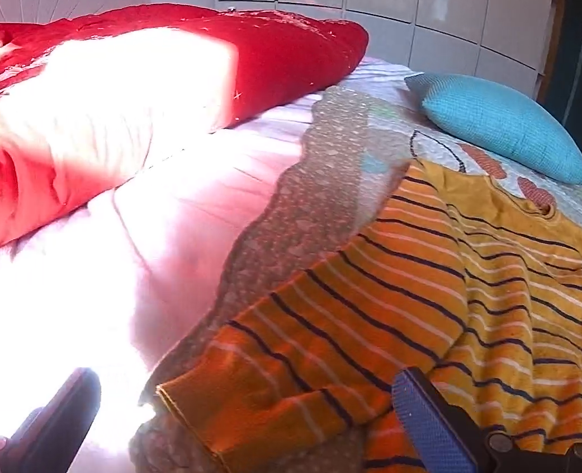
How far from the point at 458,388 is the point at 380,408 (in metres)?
0.06

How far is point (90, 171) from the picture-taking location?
0.30 meters

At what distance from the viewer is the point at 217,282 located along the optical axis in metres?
0.27

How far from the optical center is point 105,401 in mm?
176

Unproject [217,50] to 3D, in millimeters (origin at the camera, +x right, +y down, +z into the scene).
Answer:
(-93, -262, 422)

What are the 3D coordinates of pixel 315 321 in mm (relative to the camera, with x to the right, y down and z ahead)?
(18, 61, 246)

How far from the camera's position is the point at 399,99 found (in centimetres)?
86.7

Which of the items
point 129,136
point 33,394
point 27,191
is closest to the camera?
point 33,394

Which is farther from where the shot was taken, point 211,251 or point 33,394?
point 211,251

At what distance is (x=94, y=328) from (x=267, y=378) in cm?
13.6

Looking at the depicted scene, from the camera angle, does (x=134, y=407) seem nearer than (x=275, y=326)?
Yes

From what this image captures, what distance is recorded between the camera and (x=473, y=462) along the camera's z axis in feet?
0.19

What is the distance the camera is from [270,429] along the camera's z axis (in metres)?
0.16

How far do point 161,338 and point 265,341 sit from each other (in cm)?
7.3

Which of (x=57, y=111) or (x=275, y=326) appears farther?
(x=57, y=111)

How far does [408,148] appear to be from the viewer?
53.2 centimetres

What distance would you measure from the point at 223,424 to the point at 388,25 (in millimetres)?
2186

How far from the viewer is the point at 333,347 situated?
228 millimetres

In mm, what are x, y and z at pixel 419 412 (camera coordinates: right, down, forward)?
(40, 50, 88)

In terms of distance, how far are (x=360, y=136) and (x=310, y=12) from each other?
5.873 feet

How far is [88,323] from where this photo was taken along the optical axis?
0.22 m

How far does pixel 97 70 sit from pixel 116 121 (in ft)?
0.24

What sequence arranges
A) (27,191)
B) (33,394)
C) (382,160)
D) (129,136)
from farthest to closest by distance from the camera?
(382,160)
(129,136)
(27,191)
(33,394)
